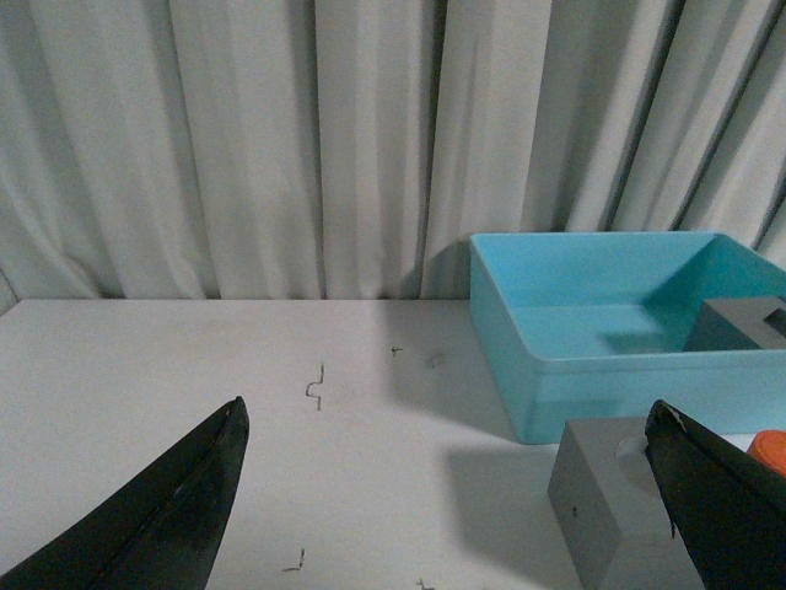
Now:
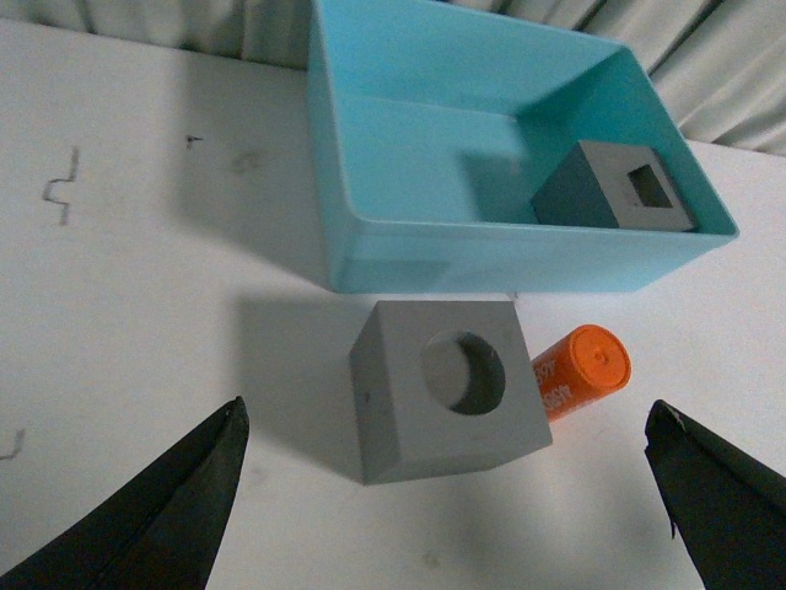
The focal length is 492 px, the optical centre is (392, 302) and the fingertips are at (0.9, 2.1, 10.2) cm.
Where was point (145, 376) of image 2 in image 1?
[384, 508]
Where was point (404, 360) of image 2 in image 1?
[603, 459]
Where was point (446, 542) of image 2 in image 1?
out of view
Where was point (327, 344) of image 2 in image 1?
[526, 483]
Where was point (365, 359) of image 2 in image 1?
[564, 479]
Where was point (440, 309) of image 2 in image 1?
[623, 423]
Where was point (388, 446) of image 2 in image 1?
[606, 531]
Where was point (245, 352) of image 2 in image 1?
[459, 491]
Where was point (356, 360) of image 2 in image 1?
[554, 490]
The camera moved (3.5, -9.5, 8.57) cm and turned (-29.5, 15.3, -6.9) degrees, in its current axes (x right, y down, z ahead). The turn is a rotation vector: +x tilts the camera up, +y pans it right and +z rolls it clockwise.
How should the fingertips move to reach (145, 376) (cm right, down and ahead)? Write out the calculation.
Match in image 1: (384, 508)
Lens distortion: small
Without the rotation = (384, 508) rotated by (29.5, -15.3, 6.9) degrees = (242, 235)
Parallax in y = 235 - 376 = -141 px
Pixels from centre = 235 - 302 = -67 px
Depth = (focal length × move down - pixels from centre × move ahead) / parallax = (492 × (-9.5) - (-67) × 8.57) / (-141) = (-4674 - (-574.19)) / (-141) = -4099.81 / (-141) = 29.1 cm
Right of the camera ≈ -14.8 cm
Down from the camera ≈ 4.4 cm
Offset = (right, down, depth) - fingertips = (-14.8, 4.4, 29.1) - (0.9, 2.1, 10.2) = (-15.7, 2.3, 18.9) cm
Would the fingertips close on that exact spot? no
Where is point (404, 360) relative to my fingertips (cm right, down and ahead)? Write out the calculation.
Match in image 1: (603, 459)
Lens distortion: small
Without the rotation = (603, 459) rotated by (29.5, -15.3, 6.9) degrees = (451, 211)
Parallax in y = 211 - 360 = -149 px
Pixels from centre = 211 - 302 = -91 px
Depth = (focal length × move down - pixels from centre × move ahead) / parallax = (492 × (-9.5) - (-91) × 8.57) / (-149) = (-4674 - (-779.87)) / (-149) = -3894.13 / (-149) = 26.1 cm
Right of the camera = (x - centre x) × depth / focal length = (404 - 392) × 26.1 / 492 = 0.6 cm
Down from the camera = (y - centre y) × depth / focal length = (360 - 302) × 26.1 / 492 = 3.1 cm
Offset = (right, down, depth) - fingertips = (0.6, 3.1, 26.1) - (0.9, 2.1, 10.2) = (-0.3, 1.0, 15.9) cm
Would the fingertips close on that exact spot? no
